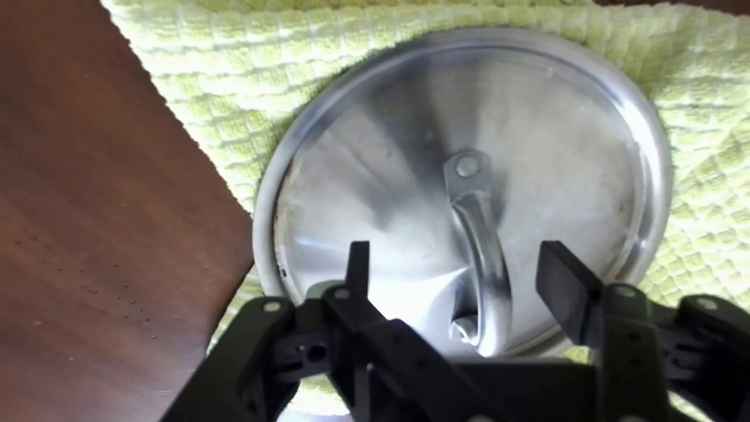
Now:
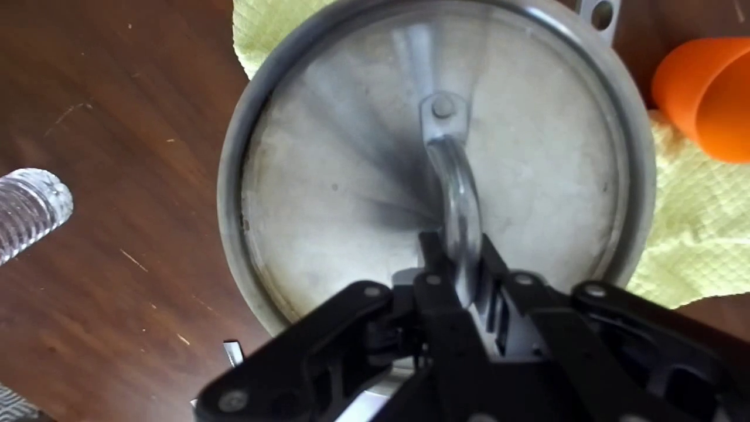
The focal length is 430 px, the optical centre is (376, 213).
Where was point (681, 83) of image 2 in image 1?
out of view
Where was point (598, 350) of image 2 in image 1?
on the gripper
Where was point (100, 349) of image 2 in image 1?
out of view
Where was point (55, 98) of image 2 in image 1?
out of view
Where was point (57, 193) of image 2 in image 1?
out of view
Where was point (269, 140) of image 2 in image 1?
moved
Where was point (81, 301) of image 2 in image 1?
out of view
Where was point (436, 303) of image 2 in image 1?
on the gripper
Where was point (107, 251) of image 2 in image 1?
out of view
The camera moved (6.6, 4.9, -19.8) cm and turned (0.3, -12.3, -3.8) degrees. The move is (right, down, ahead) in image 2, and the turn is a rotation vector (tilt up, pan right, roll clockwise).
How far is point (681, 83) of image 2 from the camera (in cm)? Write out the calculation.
Match in image 1: out of view, so can't triangulate
Depth by eye ≈ 30.2 cm
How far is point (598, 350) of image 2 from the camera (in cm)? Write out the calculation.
Match in image 1: it moves with the camera, so can't triangulate
Depth by eye ≈ 9.0 cm
